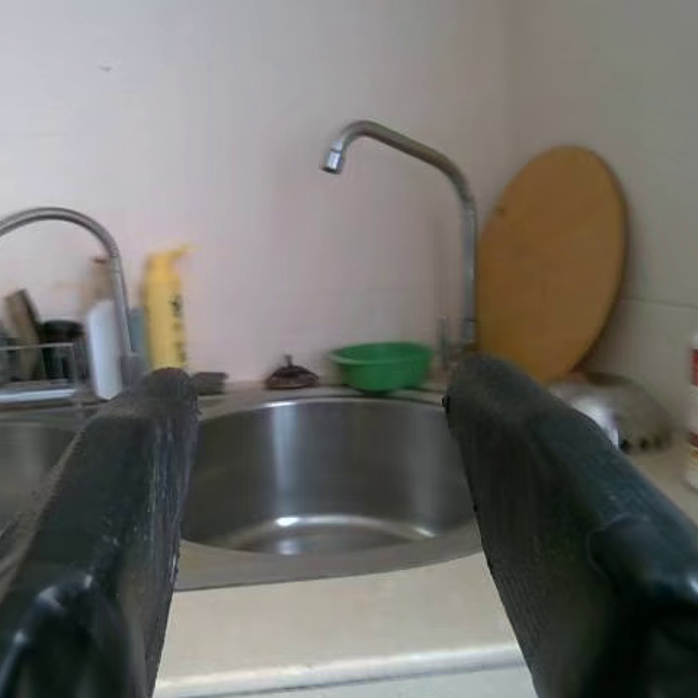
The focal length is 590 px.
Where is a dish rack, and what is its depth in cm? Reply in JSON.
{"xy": [31, 374], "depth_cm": 78.5}
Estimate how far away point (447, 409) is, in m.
0.102
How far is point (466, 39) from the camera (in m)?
0.827
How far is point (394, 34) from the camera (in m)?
0.823
